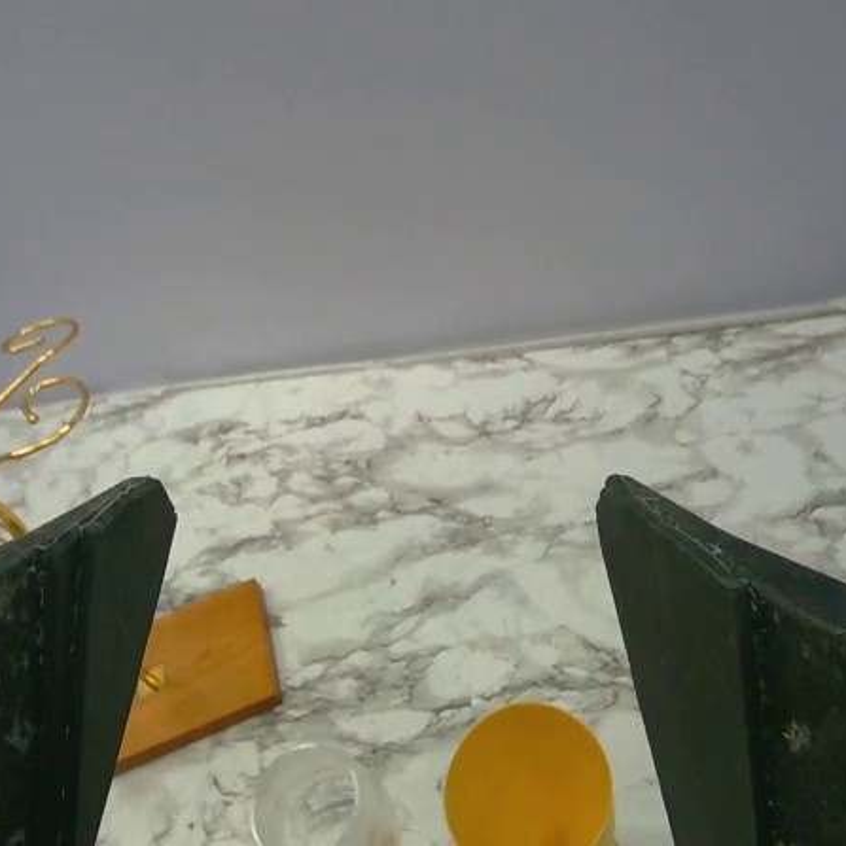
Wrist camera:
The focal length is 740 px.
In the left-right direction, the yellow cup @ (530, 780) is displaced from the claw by seven centimetres right.
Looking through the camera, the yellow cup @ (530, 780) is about thirty-nine centimetres away.
